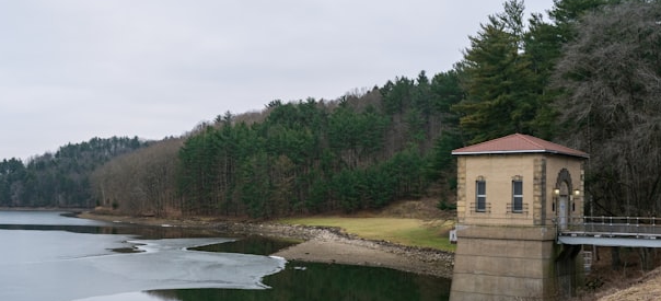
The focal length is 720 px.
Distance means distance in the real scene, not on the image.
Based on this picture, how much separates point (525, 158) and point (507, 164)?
740 millimetres

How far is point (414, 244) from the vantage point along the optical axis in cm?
5341

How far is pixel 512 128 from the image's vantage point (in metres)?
43.6

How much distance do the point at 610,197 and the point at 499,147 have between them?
44.7 feet

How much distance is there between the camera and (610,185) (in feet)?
126

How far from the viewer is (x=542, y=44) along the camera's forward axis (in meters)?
44.3

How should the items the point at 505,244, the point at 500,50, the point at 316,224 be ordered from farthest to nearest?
the point at 316,224 > the point at 500,50 > the point at 505,244

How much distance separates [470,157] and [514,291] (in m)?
5.41

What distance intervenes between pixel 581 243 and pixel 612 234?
1.11 metres

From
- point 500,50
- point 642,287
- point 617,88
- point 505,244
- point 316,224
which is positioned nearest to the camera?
point 642,287

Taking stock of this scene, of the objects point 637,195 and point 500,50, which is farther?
point 500,50

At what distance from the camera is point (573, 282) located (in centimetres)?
3037

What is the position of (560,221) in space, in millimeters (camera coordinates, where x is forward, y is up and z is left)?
(28795, -2733, -8820)

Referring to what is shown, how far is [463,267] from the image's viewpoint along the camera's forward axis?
28176mm

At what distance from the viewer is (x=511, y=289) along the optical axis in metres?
27.2

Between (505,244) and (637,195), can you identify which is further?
(637,195)

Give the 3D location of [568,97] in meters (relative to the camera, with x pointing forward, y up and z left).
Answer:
(35.68, 2.53, -11.33)

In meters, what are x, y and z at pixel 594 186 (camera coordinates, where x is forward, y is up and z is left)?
(39.36, -1.88, -13.79)

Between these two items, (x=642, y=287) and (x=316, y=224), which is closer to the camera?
(x=642, y=287)

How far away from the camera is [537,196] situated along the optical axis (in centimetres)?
2739

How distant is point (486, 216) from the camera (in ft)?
93.3

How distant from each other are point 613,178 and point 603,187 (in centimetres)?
302

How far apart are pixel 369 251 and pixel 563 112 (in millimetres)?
23375
